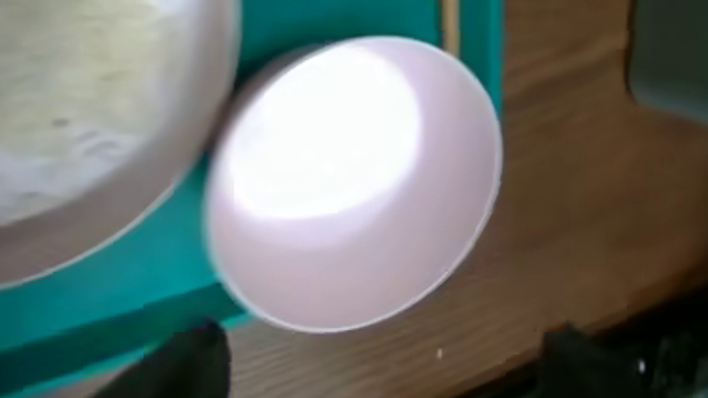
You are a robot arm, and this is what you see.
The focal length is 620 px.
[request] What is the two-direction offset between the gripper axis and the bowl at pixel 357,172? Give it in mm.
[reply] Move the gripper 13 mm to the left and 68 mm down.
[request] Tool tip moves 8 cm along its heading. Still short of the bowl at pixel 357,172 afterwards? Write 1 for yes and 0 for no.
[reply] 1
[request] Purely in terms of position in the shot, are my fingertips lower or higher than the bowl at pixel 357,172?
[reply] The fingertips are lower in the shot.
